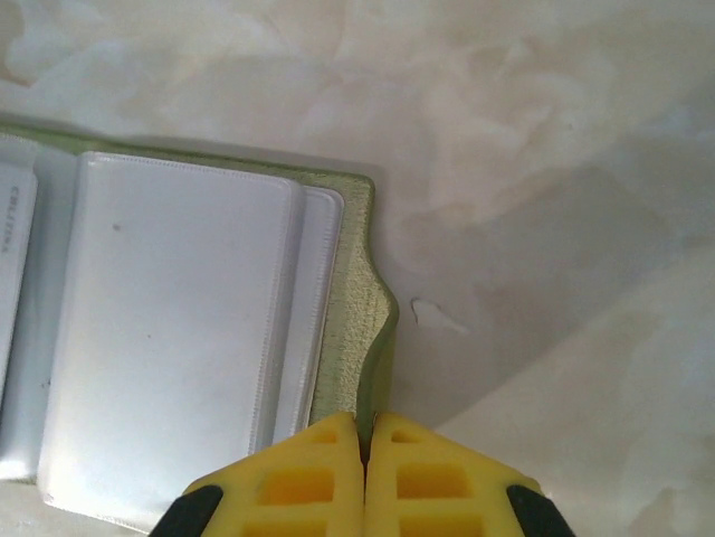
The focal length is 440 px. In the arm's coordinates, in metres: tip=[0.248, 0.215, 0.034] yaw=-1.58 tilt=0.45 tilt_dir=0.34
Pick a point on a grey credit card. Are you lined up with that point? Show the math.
Grey credit card: pixel (18, 184)
Going straight down, the gripper lands at: (372, 408)
Offset right in the picture: about -0.096 m
Offset up in the picture: about 0.059 m
Picture right, in the arm's axes = (cos(yaw), sin(yaw)) = (cos(-1.58), sin(-1.58)) = (-0.009, -1.000)
Picture up, in the arm's axes = (-sin(yaw), cos(yaw)) = (1.000, -0.009)
Move = offset right * picture right + offset up * picture up = -0.096 * (-0.009, -1.000) + 0.059 * (1.000, -0.009) = (0.060, 0.095) m
Target = tip + move = (0.248, 0.215) + (0.060, 0.095) = (0.308, 0.310) m
Length of the move = sqrt(0.060^2 + 0.095^2) = 0.112 m
Lined up (within 0.02 m)? 0.112 >= 0.02, so no
